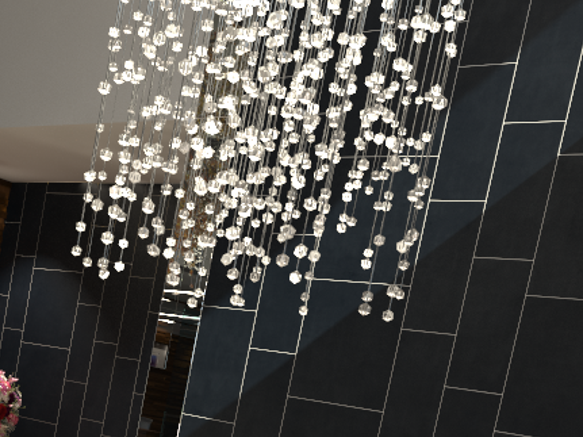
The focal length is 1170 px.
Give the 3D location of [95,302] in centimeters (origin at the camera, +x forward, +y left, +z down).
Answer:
(857, 140, 56)

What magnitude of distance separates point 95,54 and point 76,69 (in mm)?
164

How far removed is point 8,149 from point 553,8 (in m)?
4.08

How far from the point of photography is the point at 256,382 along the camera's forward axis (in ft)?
19.0

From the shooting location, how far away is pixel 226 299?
19.8 feet

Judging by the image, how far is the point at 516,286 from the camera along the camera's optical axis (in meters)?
5.09

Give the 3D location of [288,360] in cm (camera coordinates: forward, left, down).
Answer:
(571, 0, 65)

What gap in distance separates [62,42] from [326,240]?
243cm

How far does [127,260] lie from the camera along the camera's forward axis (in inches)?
333

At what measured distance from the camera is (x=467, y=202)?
5.34m

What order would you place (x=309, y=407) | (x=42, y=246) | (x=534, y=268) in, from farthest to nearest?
1. (x=42, y=246)
2. (x=309, y=407)
3. (x=534, y=268)

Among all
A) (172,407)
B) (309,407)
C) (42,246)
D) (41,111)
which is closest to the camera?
(309,407)

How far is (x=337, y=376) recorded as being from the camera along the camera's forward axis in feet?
18.1

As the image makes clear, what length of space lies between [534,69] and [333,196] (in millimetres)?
1026

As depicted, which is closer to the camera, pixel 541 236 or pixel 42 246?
pixel 541 236

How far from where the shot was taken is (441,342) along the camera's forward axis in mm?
5226

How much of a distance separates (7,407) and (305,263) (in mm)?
3319

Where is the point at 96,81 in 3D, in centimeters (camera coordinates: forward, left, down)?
(705, 111, -75)

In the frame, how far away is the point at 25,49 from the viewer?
24.7ft

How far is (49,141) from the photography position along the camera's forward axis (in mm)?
7684

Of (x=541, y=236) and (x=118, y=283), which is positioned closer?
(x=541, y=236)

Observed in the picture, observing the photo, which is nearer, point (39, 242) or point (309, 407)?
point (309, 407)

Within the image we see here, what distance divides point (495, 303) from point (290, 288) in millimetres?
1097
